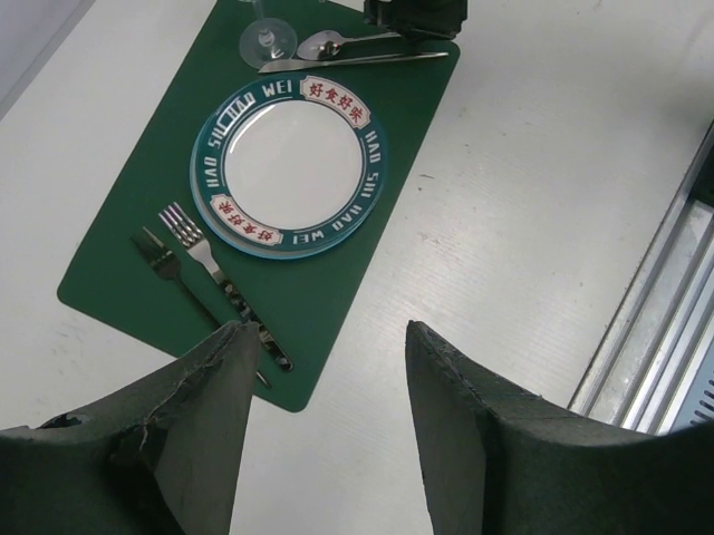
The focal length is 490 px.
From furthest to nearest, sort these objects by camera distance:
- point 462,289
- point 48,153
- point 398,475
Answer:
point 48,153 > point 462,289 > point 398,475

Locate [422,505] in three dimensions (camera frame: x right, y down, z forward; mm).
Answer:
(61, 230, 447)

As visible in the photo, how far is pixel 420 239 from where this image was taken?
508 millimetres

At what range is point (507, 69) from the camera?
55.6cm

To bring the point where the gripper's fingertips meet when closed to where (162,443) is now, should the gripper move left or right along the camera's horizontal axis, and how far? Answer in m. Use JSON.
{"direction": "left", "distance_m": 0.017}

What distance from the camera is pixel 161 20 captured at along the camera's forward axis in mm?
576

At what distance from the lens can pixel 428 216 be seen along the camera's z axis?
514 mm

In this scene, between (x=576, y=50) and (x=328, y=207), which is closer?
(x=328, y=207)

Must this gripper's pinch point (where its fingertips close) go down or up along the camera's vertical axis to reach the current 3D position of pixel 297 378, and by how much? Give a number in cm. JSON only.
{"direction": "down", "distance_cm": 8.6}

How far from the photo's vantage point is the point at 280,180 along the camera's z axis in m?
0.508

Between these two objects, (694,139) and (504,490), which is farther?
(694,139)

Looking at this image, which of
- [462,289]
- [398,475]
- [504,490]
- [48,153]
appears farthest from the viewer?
[48,153]

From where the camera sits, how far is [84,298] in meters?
0.494

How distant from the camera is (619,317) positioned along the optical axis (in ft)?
1.613

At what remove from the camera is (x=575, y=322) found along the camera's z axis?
490 millimetres

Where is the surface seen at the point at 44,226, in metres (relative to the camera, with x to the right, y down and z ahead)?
(-0.354, -0.045, 0.513)

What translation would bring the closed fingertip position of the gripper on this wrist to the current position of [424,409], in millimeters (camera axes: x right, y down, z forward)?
(28, 6, -31)

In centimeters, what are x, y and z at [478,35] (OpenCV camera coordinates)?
(13.9, -26.9, 56.7)

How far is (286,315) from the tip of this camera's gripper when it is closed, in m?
0.347

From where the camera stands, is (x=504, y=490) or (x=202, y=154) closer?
(x=504, y=490)

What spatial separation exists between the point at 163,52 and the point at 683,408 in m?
0.684

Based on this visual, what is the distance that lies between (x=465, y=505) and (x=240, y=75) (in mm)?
563

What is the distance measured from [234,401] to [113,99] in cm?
55.7

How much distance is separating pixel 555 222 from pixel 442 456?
0.464m

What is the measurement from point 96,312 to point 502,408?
1.680 feet

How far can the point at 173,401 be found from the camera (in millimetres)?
79

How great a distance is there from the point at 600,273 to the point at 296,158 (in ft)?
1.117
